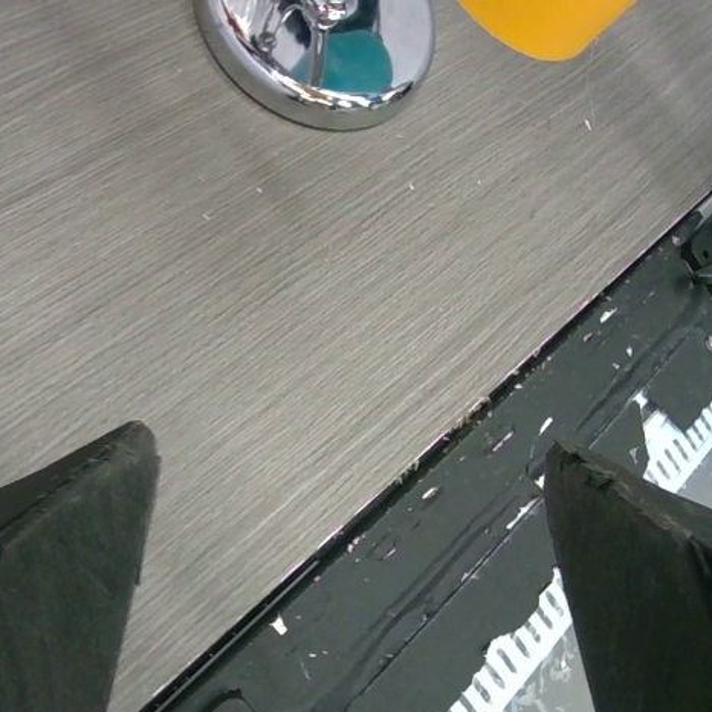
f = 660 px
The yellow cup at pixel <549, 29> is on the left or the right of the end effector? Right.
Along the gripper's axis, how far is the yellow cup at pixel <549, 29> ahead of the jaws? Approx. 13.5 cm.
